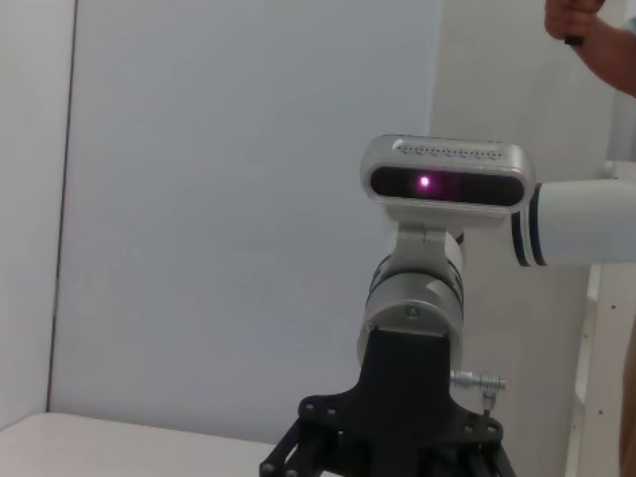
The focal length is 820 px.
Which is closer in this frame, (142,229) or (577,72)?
(142,229)

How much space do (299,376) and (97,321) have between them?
22.3 cm

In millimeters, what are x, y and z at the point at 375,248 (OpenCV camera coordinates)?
(61, 11, 865)

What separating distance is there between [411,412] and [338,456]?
0.166 ft

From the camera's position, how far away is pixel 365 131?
2.823ft

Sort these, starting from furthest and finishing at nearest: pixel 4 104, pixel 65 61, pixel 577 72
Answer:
pixel 577 72, pixel 65 61, pixel 4 104

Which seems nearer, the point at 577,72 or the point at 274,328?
the point at 274,328

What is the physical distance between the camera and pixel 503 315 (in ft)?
6.62

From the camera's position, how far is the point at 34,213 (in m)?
0.83

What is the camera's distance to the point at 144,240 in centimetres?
87.9

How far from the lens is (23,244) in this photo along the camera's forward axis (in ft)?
2.69

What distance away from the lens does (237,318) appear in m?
0.88

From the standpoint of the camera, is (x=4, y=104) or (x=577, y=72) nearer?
(x=4, y=104)

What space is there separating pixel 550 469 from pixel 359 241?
140.9 centimetres

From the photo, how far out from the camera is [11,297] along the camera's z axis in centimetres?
80.5

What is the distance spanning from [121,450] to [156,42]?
0.41m

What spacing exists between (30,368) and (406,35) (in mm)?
514

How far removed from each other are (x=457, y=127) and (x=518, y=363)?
60.8 cm

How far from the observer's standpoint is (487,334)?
2.03 metres

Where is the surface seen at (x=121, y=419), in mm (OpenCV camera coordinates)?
(-208, 193, 888)

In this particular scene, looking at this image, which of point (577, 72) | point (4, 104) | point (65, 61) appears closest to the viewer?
point (4, 104)

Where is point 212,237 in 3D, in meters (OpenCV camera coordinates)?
(-0.112, -0.001, 0.874)

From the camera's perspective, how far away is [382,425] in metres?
0.43
